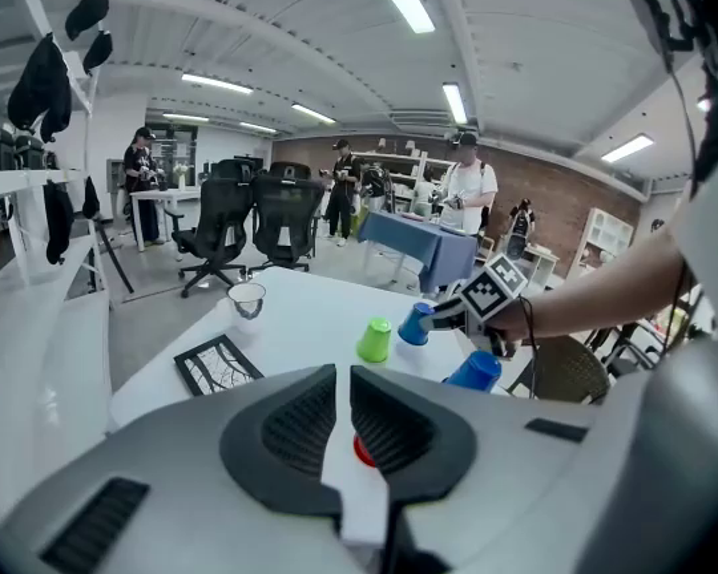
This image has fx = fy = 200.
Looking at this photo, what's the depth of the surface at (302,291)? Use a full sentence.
From the lens, the surface at (302,291) is about 0.59 m away.

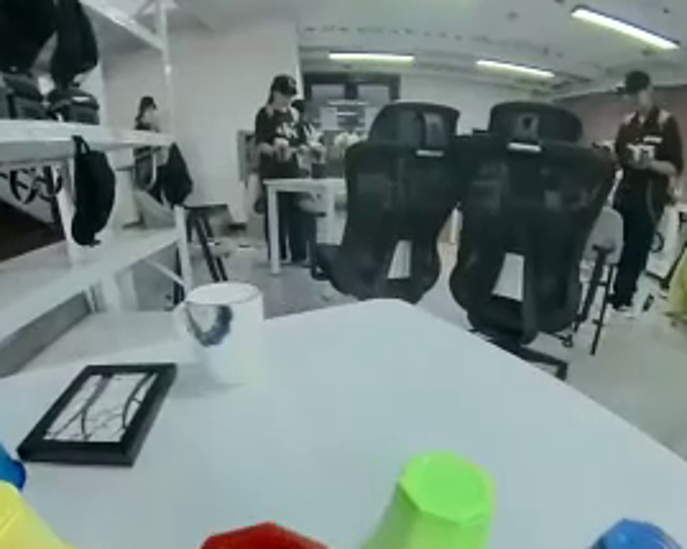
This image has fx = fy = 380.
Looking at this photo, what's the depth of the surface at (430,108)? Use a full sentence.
From the lens, the surface at (430,108) is about 1.32 m away.

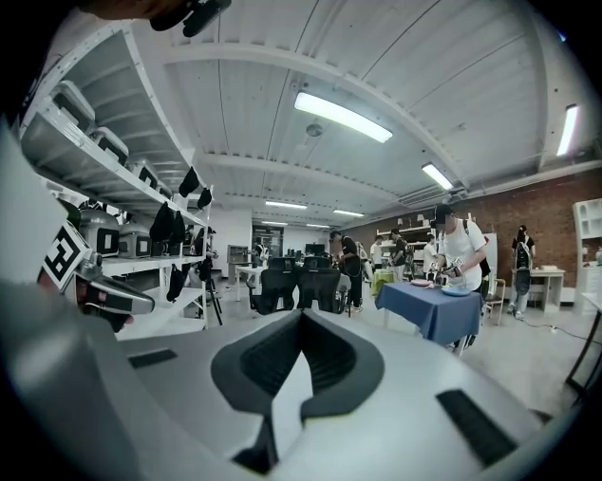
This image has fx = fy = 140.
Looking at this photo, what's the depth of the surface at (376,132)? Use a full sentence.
From the lens, the surface at (376,132) is about 1.34 m away.

